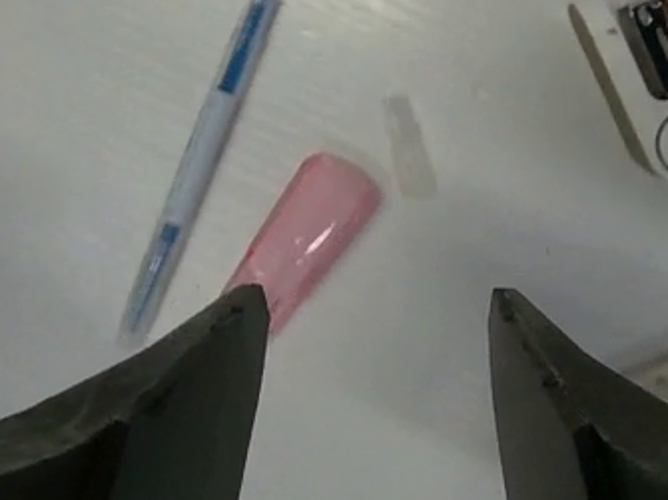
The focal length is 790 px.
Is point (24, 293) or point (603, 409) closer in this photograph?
point (603, 409)

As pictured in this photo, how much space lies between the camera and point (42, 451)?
0.247ft

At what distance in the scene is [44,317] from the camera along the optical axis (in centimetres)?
29.6

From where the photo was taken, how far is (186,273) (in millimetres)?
282

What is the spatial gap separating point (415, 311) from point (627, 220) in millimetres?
78

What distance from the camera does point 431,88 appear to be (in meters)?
0.251

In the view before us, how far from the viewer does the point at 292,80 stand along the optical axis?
258 millimetres

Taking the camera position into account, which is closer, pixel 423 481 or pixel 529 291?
pixel 529 291

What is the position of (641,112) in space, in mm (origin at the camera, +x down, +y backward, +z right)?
(-40, -218, 89)

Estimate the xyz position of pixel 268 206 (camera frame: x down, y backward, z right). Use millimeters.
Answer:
(-15, -271, -22)

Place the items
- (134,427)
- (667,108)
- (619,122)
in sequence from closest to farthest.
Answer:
(134,427) → (667,108) → (619,122)

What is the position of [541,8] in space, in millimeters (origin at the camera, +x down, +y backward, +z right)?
(-76, -239, 66)

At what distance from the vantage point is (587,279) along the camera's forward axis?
25.9cm

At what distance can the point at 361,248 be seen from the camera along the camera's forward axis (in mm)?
269

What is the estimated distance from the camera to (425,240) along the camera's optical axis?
0.868 ft

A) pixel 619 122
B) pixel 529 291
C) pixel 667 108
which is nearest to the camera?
pixel 667 108

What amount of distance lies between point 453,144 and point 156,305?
0.120m

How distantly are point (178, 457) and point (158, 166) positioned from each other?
0.623 feet

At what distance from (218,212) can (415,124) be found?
0.075 m

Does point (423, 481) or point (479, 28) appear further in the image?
point (423, 481)

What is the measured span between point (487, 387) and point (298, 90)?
122 millimetres

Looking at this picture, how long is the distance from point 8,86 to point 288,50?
0.098 meters

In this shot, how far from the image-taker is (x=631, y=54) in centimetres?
21.5
